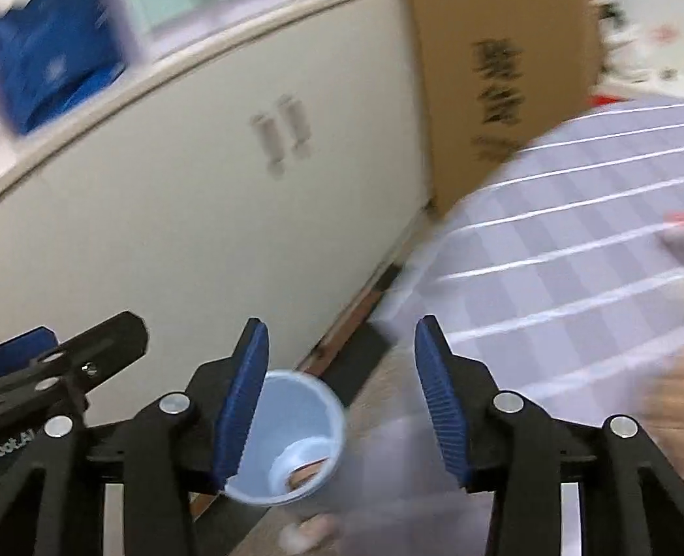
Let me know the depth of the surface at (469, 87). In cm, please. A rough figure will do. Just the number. 89
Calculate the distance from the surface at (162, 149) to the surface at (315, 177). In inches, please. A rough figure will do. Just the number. 14
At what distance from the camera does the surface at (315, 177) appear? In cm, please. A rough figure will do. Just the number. 79
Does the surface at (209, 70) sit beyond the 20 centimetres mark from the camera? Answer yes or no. Yes.
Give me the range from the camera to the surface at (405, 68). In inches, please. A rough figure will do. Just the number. 37
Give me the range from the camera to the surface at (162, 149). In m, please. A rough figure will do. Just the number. 0.50
